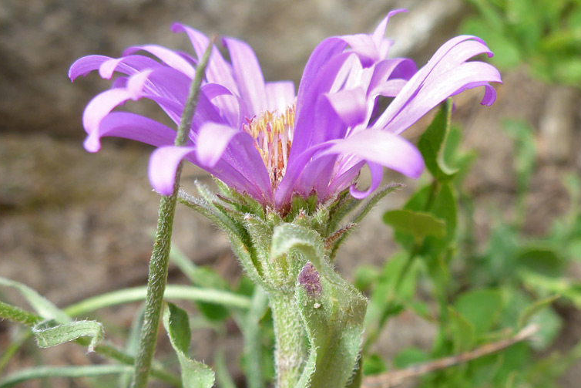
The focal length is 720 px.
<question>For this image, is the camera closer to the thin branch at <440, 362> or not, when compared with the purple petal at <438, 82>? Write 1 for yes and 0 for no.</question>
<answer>0</answer>
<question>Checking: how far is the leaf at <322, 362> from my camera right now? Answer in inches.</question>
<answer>2.7</answer>
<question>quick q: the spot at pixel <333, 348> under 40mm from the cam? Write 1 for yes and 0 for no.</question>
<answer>0</answer>
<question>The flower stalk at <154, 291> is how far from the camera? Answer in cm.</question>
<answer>6.7</answer>
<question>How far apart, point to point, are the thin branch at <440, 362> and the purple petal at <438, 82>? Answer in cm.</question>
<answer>4.3</answer>
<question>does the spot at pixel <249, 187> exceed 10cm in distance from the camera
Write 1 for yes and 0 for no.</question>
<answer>0</answer>
